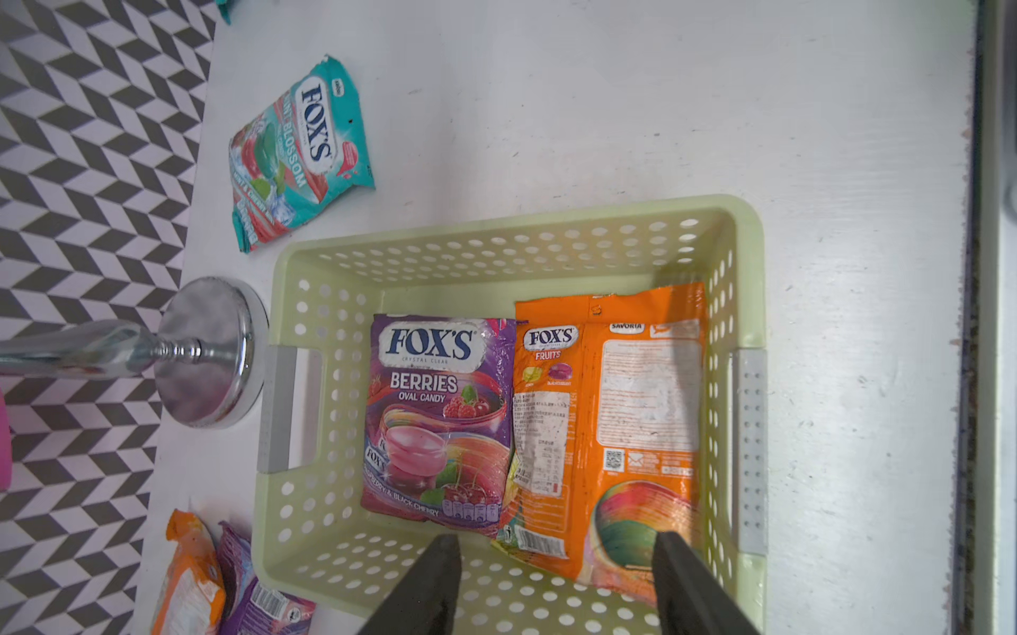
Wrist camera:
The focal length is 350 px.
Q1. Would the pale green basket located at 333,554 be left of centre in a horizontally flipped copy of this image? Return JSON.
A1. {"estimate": "no"}

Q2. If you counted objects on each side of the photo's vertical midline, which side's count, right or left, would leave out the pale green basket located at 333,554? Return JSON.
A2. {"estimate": "right"}

